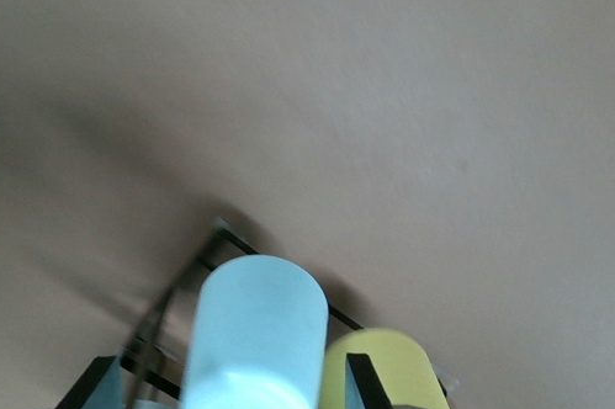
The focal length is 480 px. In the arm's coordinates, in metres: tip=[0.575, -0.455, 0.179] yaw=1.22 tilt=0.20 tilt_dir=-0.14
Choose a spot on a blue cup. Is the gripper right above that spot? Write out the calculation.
Blue cup: at (254, 366)
Spot straight below the gripper: (236, 267)
Error right in the picture ≈ 0.007 m
Error up in the picture ≈ -0.020 m
Picture right, in the arm's axes = (cos(yaw), sin(yaw)) = (cos(1.22), sin(1.22)) = (0.344, 0.939)
Picture up, in the arm's axes = (-sin(yaw), cos(yaw)) = (-0.939, 0.344)
Move = error right * picture right + error up * picture up = 0.007 * (0.344, 0.939) + (-0.020) * (-0.939, 0.344) = (0.021, 0.000) m
New position = tip + move = (0.575, -0.455) + (0.021, 0.000) = (0.596, -0.455) m
Length of the move = sqrt(0.021^2 + 0.000^2) = 0.021 m
Lined up (within 0.02 m)? 0.021 >= 0.02, so no
